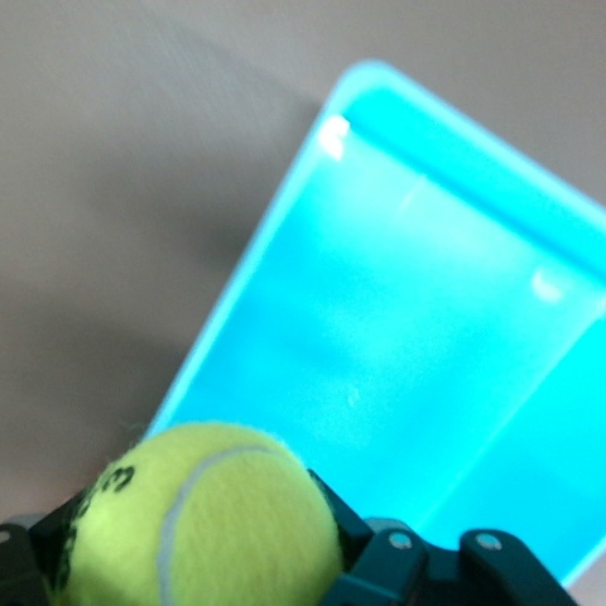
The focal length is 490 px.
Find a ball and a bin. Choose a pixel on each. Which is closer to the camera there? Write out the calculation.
Ball: pixel (210, 525), depth ≈ 9.7 cm
Bin: pixel (438, 316), depth ≈ 31.7 cm
Compare the depths: 9.7 < 31.7
Closer to the camera: ball
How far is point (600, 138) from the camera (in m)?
0.285
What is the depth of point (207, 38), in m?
0.266
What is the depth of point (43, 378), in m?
0.330
